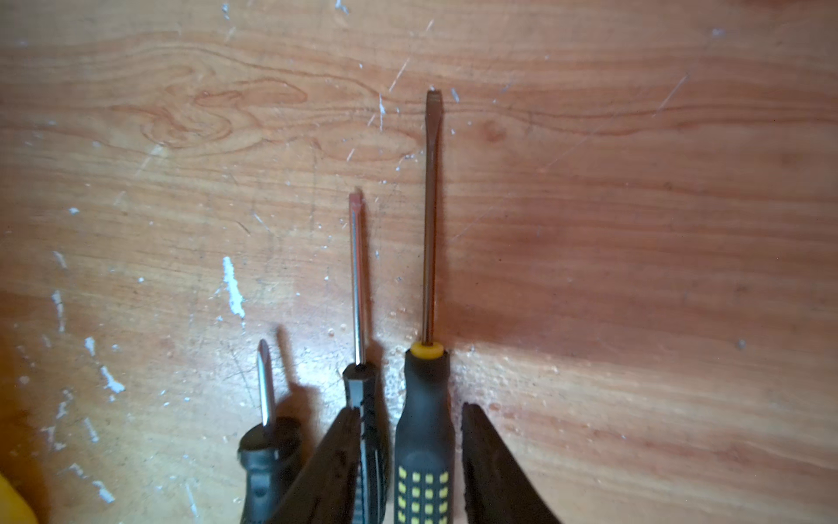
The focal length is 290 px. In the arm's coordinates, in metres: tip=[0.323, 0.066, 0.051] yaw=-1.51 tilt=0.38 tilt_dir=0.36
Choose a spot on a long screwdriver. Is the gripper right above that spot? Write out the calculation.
Long screwdriver: at (423, 453)
Spot straight below the gripper: (419, 390)
Gap right in the image ≈ 0.003 m
Gap up in the image ≈ -0.021 m
Image right, in the arm's axes = (cos(yaw), sin(yaw)) = (cos(-1.51), sin(-1.51)) = (0.061, -0.998)
Image up, in the arm's axes = (-sin(yaw), cos(yaw)) = (0.998, 0.061)
Move = gap right × image right + gap up × image up = 0.003 × (0.061, -0.998) + (-0.021) × (0.998, 0.061) = (-0.021, -0.004) m
Target = tip + move = (0.323, 0.066) + (-0.021, -0.004) = (0.302, 0.062) m
Distance to move = √((-0.021)² + (-0.004)²) = 0.021 m
Lined up (within 0.02 m)? 0.021 ≥ 0.02, so no
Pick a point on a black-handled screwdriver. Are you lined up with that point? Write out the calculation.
Black-handled screwdriver: at (269, 444)
Spot straight below the gripper: (419, 390)
Gap right in the image ≈ -0.063 m
Gap up in the image ≈ -0.026 m
Image right, in the arm's axes = (cos(yaw), sin(yaw)) = (cos(-1.51), sin(-1.51)) = (0.061, -0.998)
Image up, in the arm's axes = (-sin(yaw), cos(yaw)) = (0.998, 0.061)
Move = gap right × image right + gap up × image up = -0.063 × (0.061, -0.998) + (-0.026) × (0.998, 0.061) = (-0.030, 0.061) m
Target = tip + move = (0.323, 0.066) + (-0.030, 0.061) = (0.293, 0.127) m
Distance to move = √((-0.030)² + 0.061²) = 0.068 m
Lined up (within 0.02 m)? 0.068 ≥ 0.02, so no
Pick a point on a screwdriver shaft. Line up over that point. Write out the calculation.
Screwdriver shaft: at (356, 195)
Spot straight below the gripper: (419, 390)
Gap right in the image ≈ -0.029 m
Gap up in the image ≈ 0.071 m
Image right, in the arm's axes = (cos(yaw), sin(yaw)) = (cos(-1.51), sin(-1.51)) = (0.061, -0.998)
Image up, in the arm's axes = (-sin(yaw), cos(yaw)) = (0.998, 0.061)
Move = gap right × image right + gap up × image up = -0.029 × (0.061, -0.998) + 0.071 × (0.998, 0.061) = (0.069, 0.033) m
Target = tip + move = (0.323, 0.066) + (0.069, 0.033) = (0.392, 0.099) m
Distance to move = √(0.069² + 0.033²) = 0.076 m
Lined up before moving (within 0.02 m)? 0.076 ≥ 0.02, so no
